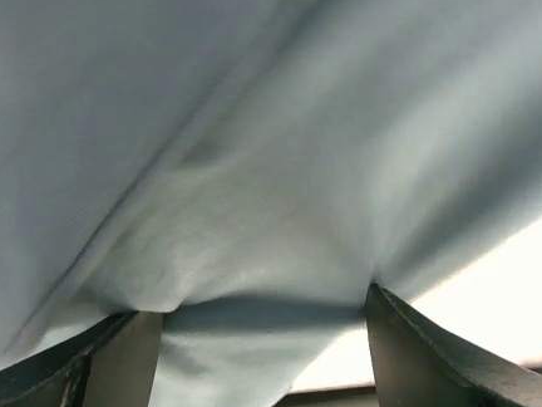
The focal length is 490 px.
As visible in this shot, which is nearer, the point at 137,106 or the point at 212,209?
the point at 137,106

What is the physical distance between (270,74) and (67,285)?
8.3 cm

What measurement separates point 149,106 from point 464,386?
86mm

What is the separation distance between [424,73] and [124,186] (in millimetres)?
82

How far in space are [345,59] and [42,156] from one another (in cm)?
7.6

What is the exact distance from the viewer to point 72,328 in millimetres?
149

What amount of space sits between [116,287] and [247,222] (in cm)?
4.3

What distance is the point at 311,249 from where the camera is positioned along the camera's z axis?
0.507ft

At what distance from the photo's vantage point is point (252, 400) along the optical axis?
19.2cm

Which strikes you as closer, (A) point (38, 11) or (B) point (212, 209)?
(A) point (38, 11)

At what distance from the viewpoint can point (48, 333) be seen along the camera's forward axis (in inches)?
5.88

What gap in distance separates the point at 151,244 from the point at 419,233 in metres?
0.088

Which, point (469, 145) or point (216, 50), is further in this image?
point (469, 145)

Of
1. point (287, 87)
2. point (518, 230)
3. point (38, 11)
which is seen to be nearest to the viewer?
point (38, 11)

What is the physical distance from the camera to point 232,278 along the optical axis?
151 millimetres

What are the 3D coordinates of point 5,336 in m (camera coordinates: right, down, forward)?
(-0.083, 0.041, 0.149)

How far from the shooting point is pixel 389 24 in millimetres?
116

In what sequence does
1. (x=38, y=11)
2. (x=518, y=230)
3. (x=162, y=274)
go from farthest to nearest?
(x=518, y=230) → (x=162, y=274) → (x=38, y=11)

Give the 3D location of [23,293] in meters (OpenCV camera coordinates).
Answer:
(-0.073, 0.026, 0.142)

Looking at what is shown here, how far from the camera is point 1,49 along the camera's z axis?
0.100 metres

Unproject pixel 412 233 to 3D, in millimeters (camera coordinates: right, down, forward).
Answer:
(47, 10, 163)

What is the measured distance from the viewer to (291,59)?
0.380 feet

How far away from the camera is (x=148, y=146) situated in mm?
118
